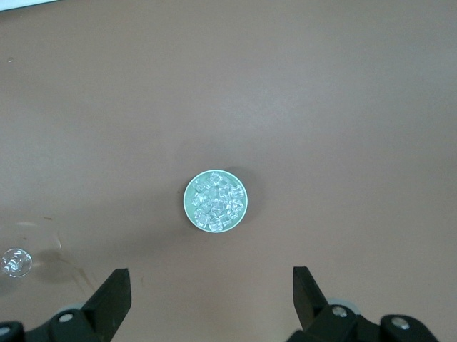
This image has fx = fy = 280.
The green bowl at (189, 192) lies at roughly twenty-three inches from the camera.
In this image, the green bowl sits on the gripper's left.
